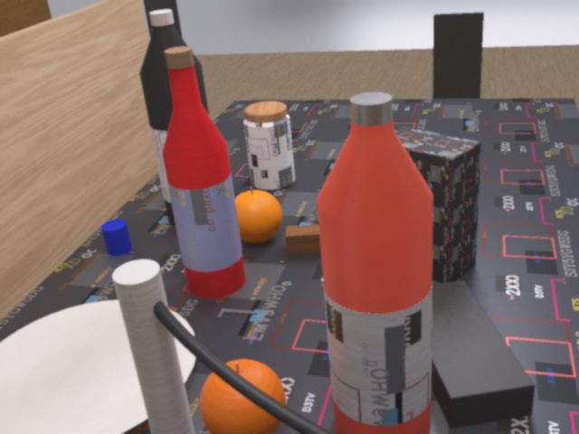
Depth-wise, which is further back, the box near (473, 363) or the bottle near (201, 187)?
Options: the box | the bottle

the bottle

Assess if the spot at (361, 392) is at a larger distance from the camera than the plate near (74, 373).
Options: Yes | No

No

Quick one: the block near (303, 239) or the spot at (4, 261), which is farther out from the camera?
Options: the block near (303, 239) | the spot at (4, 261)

the spot at (4, 261)

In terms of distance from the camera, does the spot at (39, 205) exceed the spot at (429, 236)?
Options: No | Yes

Yes

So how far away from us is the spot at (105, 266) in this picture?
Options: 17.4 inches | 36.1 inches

36.1 inches

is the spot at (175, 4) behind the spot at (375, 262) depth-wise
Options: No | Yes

Yes

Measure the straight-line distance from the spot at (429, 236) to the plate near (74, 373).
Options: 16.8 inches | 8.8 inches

16.8 inches

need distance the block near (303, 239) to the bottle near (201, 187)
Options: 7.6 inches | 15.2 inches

7.6 inches

